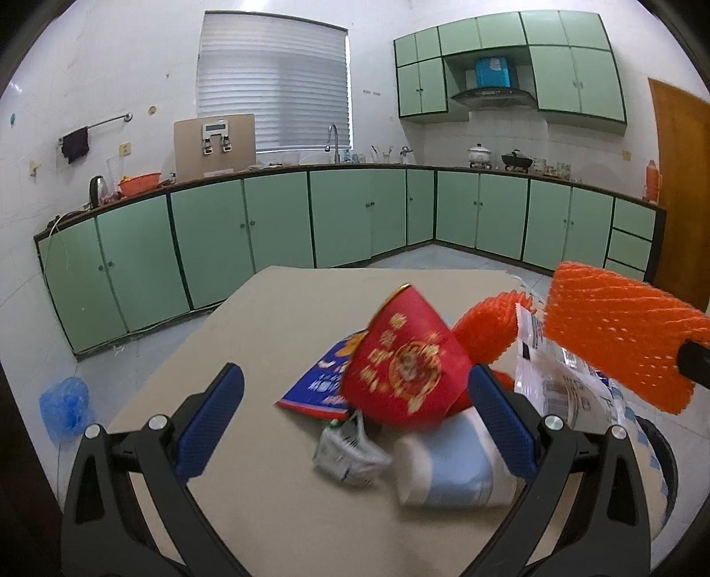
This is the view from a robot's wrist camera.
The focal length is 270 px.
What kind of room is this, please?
A kitchen.

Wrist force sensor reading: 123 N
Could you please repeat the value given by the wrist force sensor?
The wrist force sensor reads 123 N.

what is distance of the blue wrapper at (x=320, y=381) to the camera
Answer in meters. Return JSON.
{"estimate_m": 0.25}

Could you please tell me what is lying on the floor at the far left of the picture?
It is a crumpled blue plastic bag.

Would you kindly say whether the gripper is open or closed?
It is open.

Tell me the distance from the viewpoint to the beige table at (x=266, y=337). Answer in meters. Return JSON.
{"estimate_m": 0.35}

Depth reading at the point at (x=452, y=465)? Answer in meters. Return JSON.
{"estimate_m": 0.14}

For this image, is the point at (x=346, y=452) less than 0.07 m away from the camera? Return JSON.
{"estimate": false}

